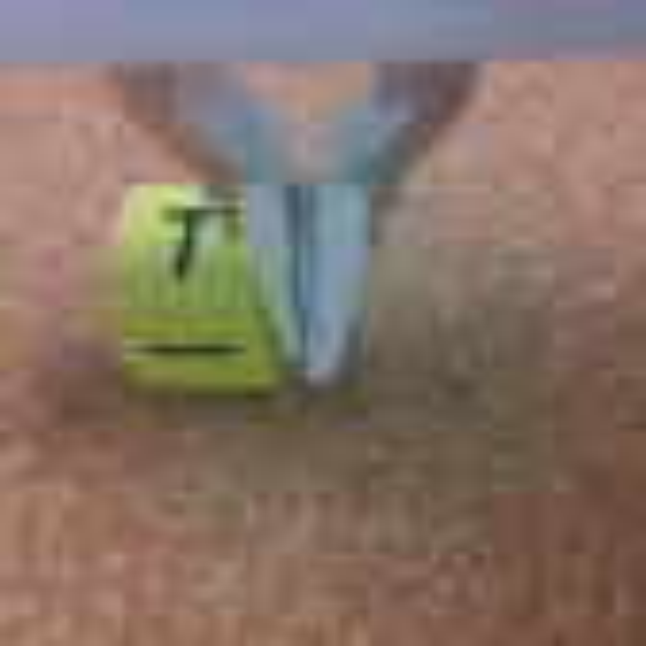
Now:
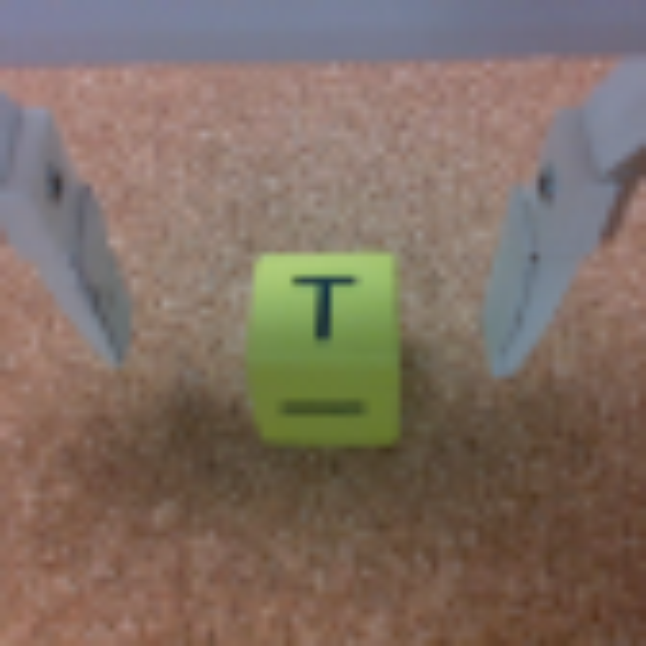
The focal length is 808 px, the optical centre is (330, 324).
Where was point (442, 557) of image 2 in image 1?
[302, 503]
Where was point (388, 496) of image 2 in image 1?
[254, 441]
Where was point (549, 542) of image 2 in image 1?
[413, 488]
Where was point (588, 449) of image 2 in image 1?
[464, 395]
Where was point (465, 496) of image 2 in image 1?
[333, 441]
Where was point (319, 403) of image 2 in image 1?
[180, 345]
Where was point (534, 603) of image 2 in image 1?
[389, 549]
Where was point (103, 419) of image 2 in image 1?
out of view
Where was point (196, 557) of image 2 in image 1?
[46, 503]
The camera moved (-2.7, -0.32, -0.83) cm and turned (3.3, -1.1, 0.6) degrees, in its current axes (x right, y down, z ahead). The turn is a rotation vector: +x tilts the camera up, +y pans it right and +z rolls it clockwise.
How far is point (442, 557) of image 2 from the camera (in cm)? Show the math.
Match in image 1: (302, 503)
Lens distortion: small
Without the rotation = (302, 503) rotated by (-3.3, 1.1, -0.6) degrees = (319, 553)
Shift in x = 319 − 442 = -123 px
Pixels from centre = 319 − 330 = -11 px
Depth = (focal length × move right − pixels from centre × move ahead) ÷ shift = (808 × (-2.7) − (-11) × (-0.83)) ÷ (-123) = (-2181.6 − 9.13) ÷ (-123) = -2190.73 ÷ (-123) = 17.8 cm
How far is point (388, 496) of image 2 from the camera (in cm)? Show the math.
Match in image 1: (254, 441)
Lens distortion: small
Without the rotation = (254, 441) rotated by (-3.3, 1.1, -0.6) degrees = (270, 489)
Shift in x = 270 − 388 = -118 px
Pixels from centre = 270 − 330 = -60 px
Depth = (focal length × move right − pixels from centre × move ahead) ÷ shift = (808 × (-2.7) − (-60) × (-0.83)) ÷ (-118) = (-2181.6 − 49.8) ÷ (-118) = -2231.4 ÷ (-118) = 18.9 cm
